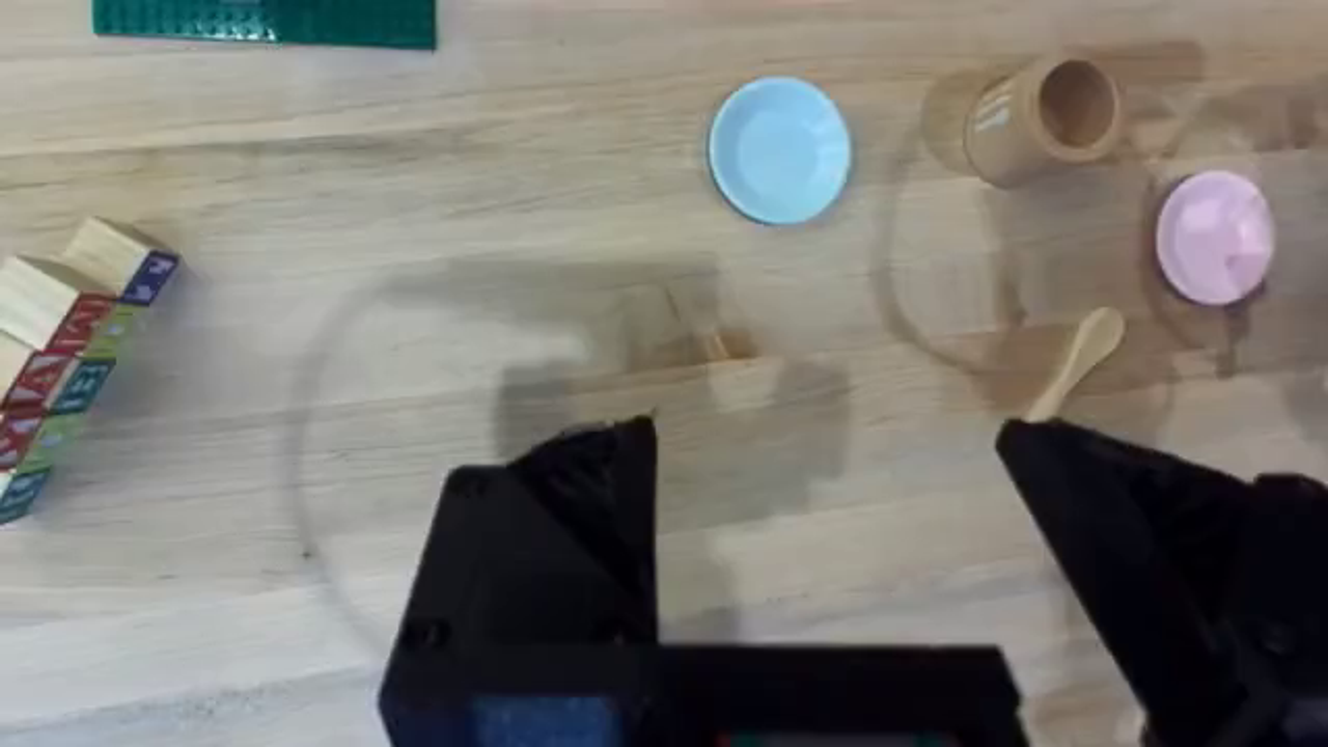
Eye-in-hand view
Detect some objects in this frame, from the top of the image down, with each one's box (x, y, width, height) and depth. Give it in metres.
1. wooden cup: [965, 56, 160, 133]; 0.414 m
2. light blue plate: [710, 77, 141, 147]; 0.419 m
3. pink plate: [1156, 170, 118, 135]; 0.458 m
4. wooden alphabet block: [56, 218, 122, 89]; 0.350 m
5. wooden alphabet block: [0, 257, 114, 98]; 0.319 m
6. wooden alphabet block: [83, 303, 60, 56]; 0.363 m
7. wooden spoon: [1025, 307, 100, 114]; 0.451 m
8. wooden alphabet block: [48, 359, 66, 56]; 0.360 m
9. wooden alphabet block: [15, 413, 70, 60]; 0.361 m

